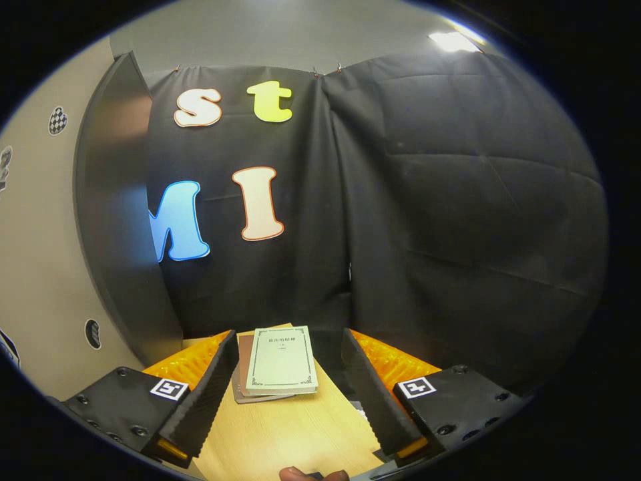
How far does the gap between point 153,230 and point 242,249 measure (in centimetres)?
33.5

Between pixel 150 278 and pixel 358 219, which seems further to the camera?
pixel 358 219

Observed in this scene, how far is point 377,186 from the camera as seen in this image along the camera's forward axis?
728mm

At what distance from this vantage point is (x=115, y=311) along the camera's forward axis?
18.3cm

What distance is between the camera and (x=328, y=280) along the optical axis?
86.3 cm

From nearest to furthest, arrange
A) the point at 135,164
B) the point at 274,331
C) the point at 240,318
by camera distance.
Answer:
the point at 135,164, the point at 274,331, the point at 240,318

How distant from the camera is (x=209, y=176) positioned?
25.57 inches

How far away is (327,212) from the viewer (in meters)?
0.826

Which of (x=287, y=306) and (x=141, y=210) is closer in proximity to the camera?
(x=141, y=210)

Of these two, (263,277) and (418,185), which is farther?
(263,277)

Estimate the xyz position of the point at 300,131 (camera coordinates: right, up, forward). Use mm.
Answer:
(-69, 513, 782)

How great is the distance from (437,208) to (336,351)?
2.770 ft

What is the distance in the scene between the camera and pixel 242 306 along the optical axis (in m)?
0.766

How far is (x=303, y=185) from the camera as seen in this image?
0.809 meters

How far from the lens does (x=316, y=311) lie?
900 millimetres

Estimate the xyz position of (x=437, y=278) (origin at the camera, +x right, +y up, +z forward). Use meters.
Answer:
(0.377, -0.131, 0.604)

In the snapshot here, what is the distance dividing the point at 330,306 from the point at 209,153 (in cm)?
85.6

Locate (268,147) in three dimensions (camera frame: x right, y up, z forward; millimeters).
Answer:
(-193, 418, 748)

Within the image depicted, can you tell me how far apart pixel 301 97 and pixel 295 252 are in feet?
2.643

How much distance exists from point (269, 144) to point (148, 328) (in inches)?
31.36

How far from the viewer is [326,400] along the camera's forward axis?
1.367 feet

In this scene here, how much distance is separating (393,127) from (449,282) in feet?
1.981

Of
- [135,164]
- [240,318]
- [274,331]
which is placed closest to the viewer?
[135,164]
